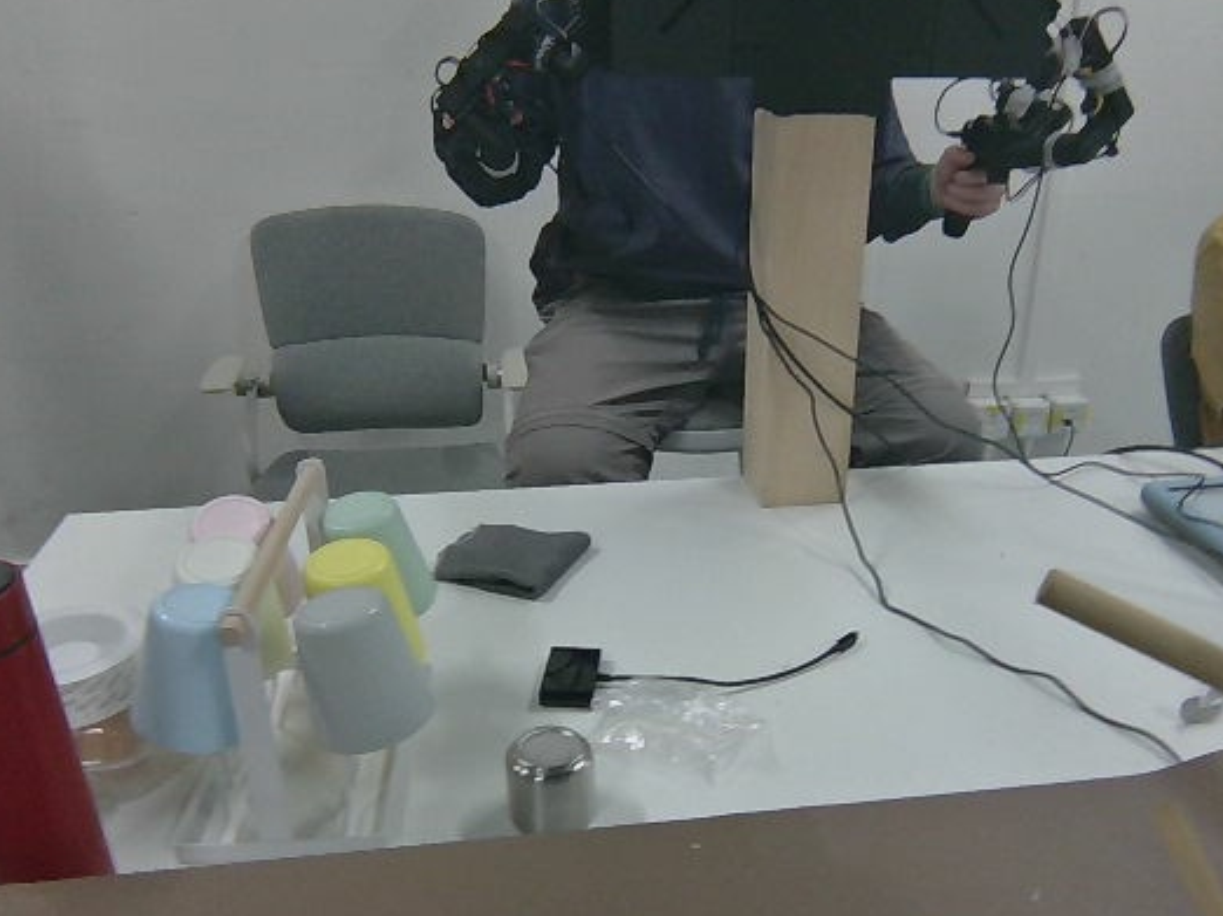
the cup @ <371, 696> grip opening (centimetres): 6.2
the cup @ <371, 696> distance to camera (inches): 24.7
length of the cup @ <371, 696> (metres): 0.094
